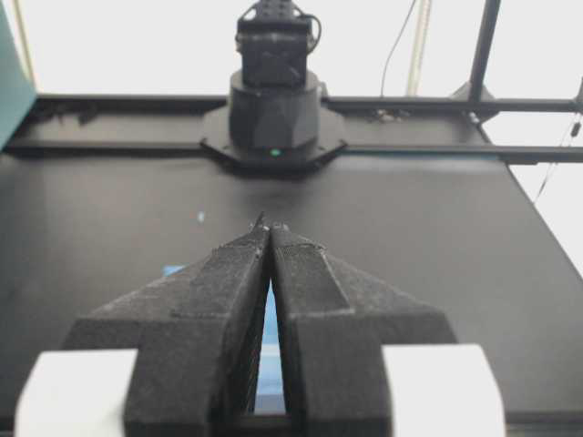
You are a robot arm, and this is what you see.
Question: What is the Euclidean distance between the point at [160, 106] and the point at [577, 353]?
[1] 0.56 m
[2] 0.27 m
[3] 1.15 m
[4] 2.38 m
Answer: 1

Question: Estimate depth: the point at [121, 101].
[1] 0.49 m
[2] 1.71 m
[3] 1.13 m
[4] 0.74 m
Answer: 4

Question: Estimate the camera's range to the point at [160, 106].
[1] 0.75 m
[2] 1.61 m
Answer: 1

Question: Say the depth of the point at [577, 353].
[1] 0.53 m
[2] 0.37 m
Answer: 2

